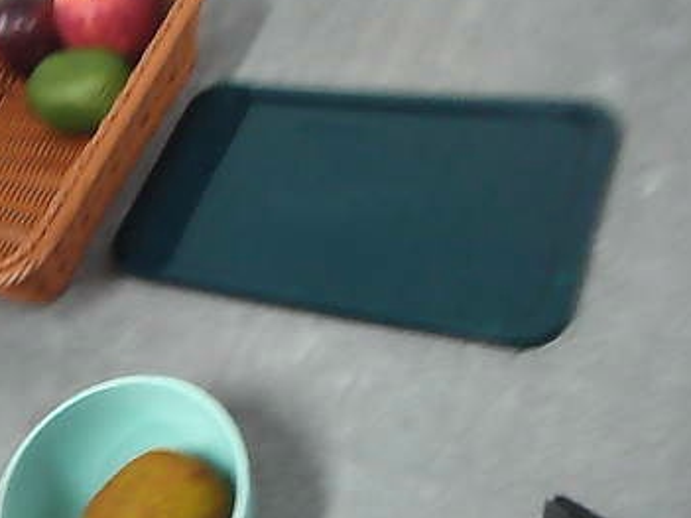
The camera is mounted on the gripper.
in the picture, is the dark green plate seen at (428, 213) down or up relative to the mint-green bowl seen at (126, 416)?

Up.

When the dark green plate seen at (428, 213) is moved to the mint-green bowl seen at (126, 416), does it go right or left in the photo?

Left.

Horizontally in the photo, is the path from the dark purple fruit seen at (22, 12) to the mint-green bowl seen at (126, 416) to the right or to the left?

Right.

